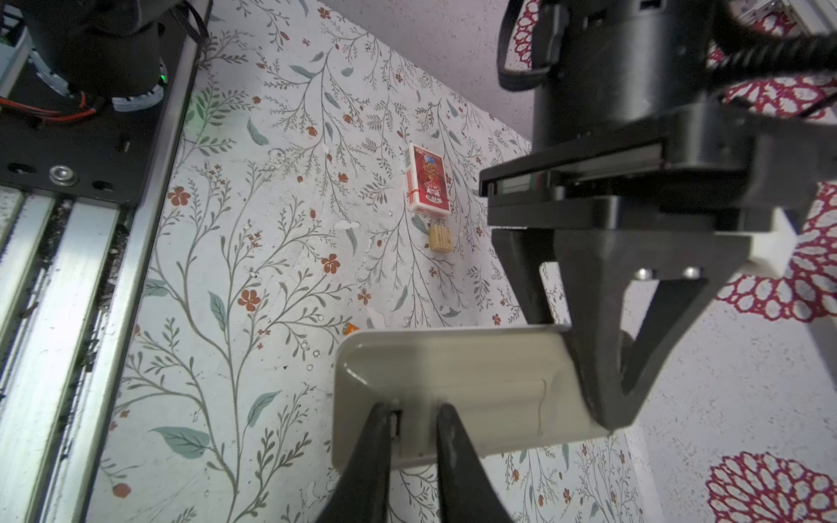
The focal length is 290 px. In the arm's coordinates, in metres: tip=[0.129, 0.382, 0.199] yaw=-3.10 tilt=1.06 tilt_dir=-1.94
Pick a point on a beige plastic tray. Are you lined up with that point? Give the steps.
Beige plastic tray: at (452, 389)
Going straight down, the gripper lands at: (412, 421)
Error right in the image ~ 0.010 m
Error up in the image ~ 0.009 m
Image right, in the arm's axes = (cos(yaw), sin(yaw)) = (cos(-3.10), sin(-3.10)) = (-0.999, -0.042)
Image up, in the arm's axes = (-sin(yaw), cos(yaw)) = (0.042, -0.999)
Move = error right * image right + error up * image up = 0.010 * (-0.999, -0.042) + 0.009 * (0.042, -0.999) = (-0.010, -0.009) m
Target = tip + move = (0.129, 0.382) + (-0.010, -0.009) = (0.119, 0.373) m
Distance to move = sqrt((-0.010)**2 + (-0.009)**2) = 0.013 m
Lined up (within 0.02 m)? 0.013 < 0.02, so yes
